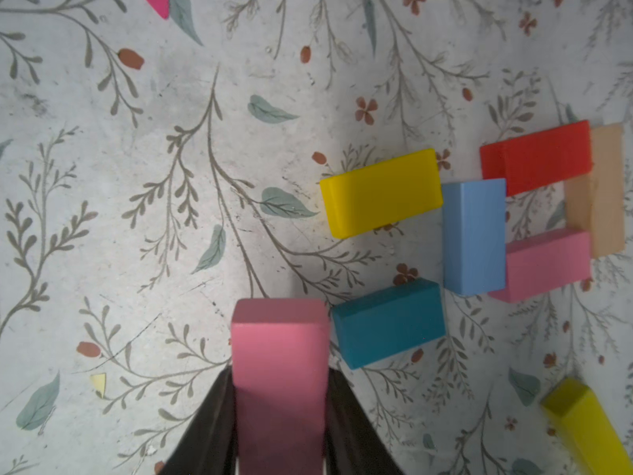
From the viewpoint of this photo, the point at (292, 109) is 0.14 m away.
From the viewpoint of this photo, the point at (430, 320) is 0.16 m away.
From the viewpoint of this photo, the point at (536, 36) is 0.18 m away.
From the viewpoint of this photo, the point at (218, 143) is 0.13 m away.
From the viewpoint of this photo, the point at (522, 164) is 0.16 m away.
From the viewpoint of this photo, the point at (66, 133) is 0.11 m away.
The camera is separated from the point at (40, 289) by 0.11 m.
